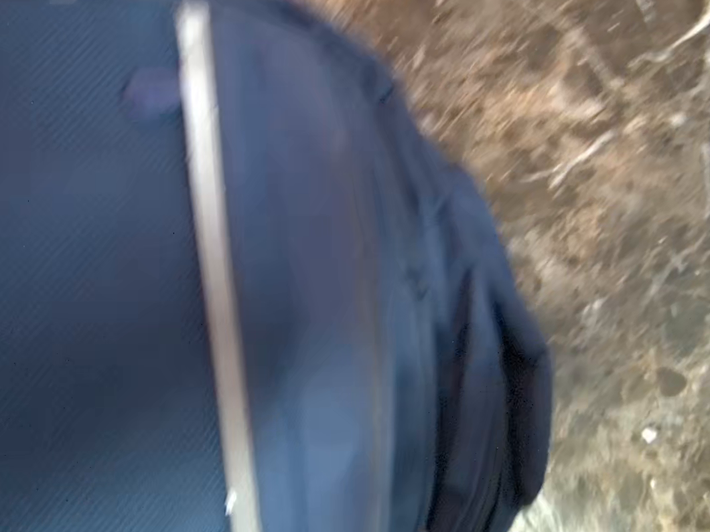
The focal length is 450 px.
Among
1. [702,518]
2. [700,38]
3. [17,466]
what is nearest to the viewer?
[17,466]

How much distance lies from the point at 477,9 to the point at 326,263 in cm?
19.7

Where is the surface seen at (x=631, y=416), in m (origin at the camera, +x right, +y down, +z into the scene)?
(0.151, 0.078, 0.254)

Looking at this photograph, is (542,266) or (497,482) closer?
(497,482)

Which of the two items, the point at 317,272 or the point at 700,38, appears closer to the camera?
the point at 317,272

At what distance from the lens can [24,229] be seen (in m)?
0.147

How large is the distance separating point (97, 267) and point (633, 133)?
290 mm

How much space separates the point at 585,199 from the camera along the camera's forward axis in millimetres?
271

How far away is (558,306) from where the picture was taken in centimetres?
25.9

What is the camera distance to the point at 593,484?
24.5 centimetres

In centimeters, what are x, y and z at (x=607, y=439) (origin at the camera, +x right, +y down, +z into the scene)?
(13.7, 9.0, 25.0)

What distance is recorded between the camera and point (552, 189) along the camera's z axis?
26.9 centimetres

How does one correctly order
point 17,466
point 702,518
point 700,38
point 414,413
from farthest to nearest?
point 700,38
point 702,518
point 414,413
point 17,466

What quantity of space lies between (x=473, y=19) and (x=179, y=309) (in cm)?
23.3

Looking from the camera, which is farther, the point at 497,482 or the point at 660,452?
the point at 660,452

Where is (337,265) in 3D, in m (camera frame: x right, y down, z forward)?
(-0.007, 0.000, 0.168)

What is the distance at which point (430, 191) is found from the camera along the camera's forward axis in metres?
0.197

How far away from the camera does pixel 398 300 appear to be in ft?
0.599

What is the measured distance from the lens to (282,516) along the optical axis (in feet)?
0.506

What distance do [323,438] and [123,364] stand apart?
7.5cm

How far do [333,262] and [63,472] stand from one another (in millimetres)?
114

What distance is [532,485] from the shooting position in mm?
189

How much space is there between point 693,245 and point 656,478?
12.4 cm
